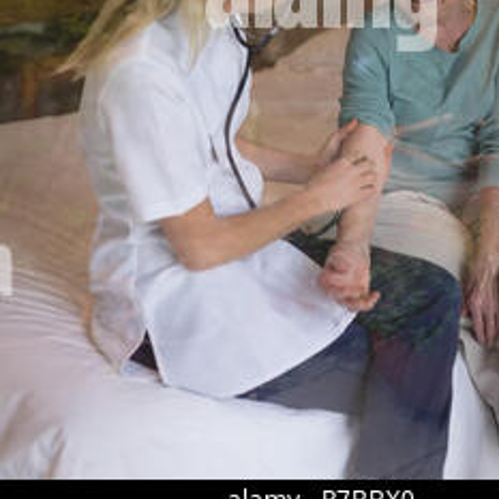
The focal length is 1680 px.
The Euclidean distance from the white lab coat near (x=168, y=180) to the blonde woman near (x=221, y=217) measures 0.5 ft.
Between the senior woman near (x=472, y=176) and the stethoscope near (x=236, y=99), the distance is 1.6 ft.
